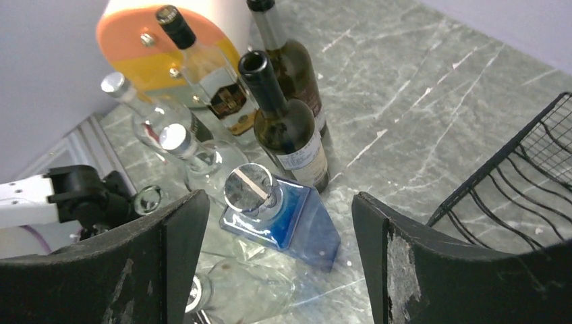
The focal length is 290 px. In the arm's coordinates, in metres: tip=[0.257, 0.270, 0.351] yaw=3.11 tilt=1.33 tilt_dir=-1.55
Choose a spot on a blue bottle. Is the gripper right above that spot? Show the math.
Blue bottle: pixel (274, 212)
Spot straight below the gripper: (336, 267)
Error right in the picture ≈ -0.018 m
Error up in the picture ≈ 0.008 m
Picture right, in the arm's axes = (cos(yaw), sin(yaw)) = (cos(3.11), sin(3.11)) = (-1.000, 0.032)
Picture up, in the arm's axes = (-sin(yaw), cos(yaw)) = (-0.032, -1.000)
Move = error right × picture right + error up × picture up = -0.018 × (-1.000, 0.032) + 0.008 × (-0.032, -1.000) = (0.018, -0.009) m
Goal = tip + move = (0.257, 0.270) + (0.018, -0.009) = (0.275, 0.261) m
Distance to move = √(0.018² + (-0.009)²) = 0.02012 m
Lined up (within 0.02 m)? 0.02012 ≥ 0.02, so no
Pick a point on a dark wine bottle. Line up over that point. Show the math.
Dark wine bottle: pixel (287, 133)
Spot straight below the gripper: (336, 267)
Error right in the picture ≈ -0.030 m
Error up in the picture ≈ 0.122 m
Picture right, in the arm's axes = (cos(yaw), sin(yaw)) = (cos(3.11), sin(3.11)) = (-1.000, 0.032)
Picture up, in the arm's axes = (-sin(yaw), cos(yaw)) = (-0.032, -1.000)
Move = error right × picture right + error up × picture up = -0.030 × (-1.000, 0.032) + 0.122 × (-0.032, -1.000) = (0.026, -0.123) m
Goal = tip + move = (0.257, 0.270) + (0.026, -0.123) = (0.283, 0.147) m
Distance to move = √(0.026² + (-0.123)²) = 0.126 m
Lined up before moving (within 0.02 m)? 0.126 ≥ 0.02, so no
